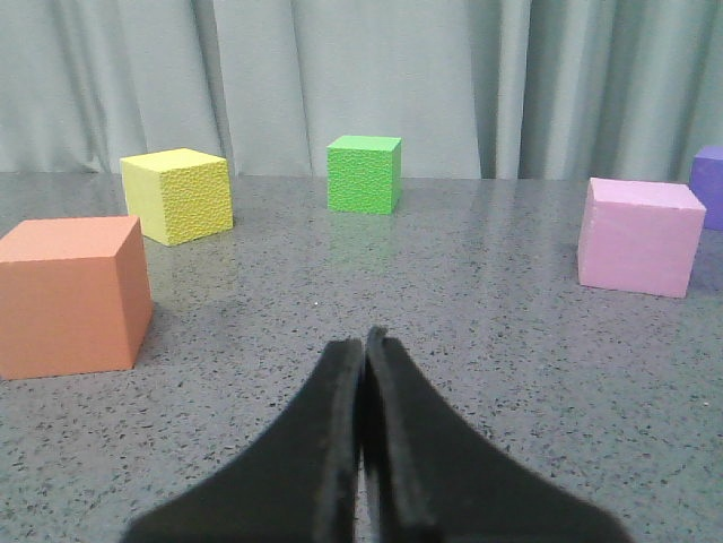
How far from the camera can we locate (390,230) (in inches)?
18.64

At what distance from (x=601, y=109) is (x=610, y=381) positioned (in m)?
0.477

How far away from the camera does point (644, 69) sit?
23.98 inches

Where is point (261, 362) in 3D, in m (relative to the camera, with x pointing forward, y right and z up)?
(0.286, -0.052, -0.060)

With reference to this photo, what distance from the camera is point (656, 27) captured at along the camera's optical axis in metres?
0.590

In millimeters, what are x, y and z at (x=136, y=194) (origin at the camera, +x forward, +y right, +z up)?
(445, -181, 42)

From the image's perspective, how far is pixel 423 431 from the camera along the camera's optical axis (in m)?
0.080

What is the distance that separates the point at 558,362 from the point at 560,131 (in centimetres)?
41.5

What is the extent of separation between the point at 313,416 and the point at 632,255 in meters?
0.326

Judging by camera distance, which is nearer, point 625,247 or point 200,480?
point 200,480

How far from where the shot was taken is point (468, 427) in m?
0.082

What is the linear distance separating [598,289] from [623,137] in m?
0.349

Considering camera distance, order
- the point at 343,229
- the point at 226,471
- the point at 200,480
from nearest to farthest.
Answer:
the point at 226,471, the point at 200,480, the point at 343,229

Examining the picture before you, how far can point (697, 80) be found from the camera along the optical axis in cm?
63.5

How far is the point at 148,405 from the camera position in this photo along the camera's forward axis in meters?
0.254

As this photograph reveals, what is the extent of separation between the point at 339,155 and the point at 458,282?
183mm

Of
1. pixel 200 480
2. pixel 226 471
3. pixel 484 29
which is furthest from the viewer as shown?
pixel 484 29

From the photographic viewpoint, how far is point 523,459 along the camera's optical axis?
223 millimetres

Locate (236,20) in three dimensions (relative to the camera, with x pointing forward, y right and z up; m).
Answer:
(0.574, -0.130, 0.232)

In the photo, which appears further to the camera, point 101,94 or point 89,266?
point 101,94

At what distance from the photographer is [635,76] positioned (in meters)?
0.621

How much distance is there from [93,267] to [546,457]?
0.704ft
